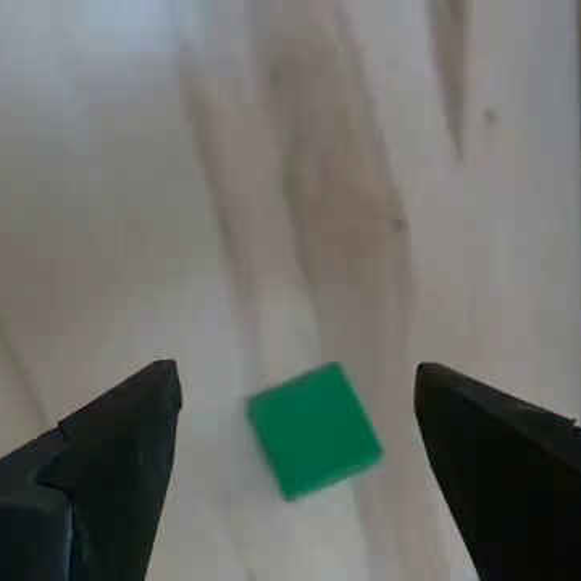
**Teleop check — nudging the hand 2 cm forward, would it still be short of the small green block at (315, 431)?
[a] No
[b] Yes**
[b] Yes

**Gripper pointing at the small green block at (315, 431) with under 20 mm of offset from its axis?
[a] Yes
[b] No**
[b] No

